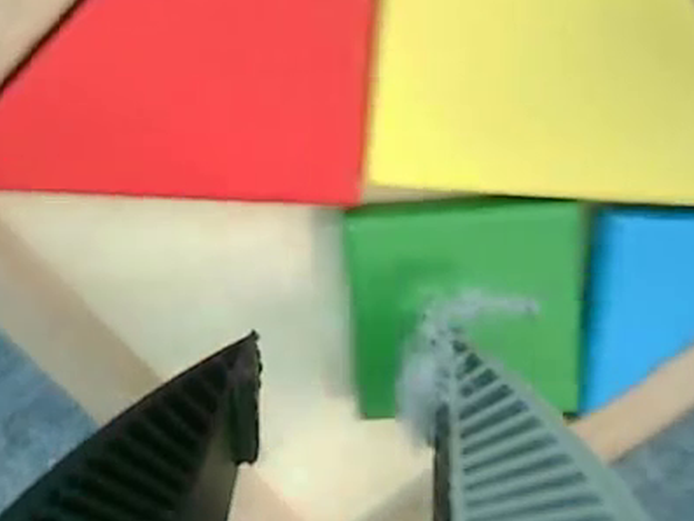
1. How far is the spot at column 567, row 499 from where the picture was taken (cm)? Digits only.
9.0
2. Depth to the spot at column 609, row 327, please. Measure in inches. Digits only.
4.9
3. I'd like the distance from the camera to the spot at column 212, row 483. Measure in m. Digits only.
0.105
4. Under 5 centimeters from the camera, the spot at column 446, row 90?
no
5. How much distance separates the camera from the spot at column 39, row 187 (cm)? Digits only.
11.7
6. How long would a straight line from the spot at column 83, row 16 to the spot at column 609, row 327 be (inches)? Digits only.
3.5
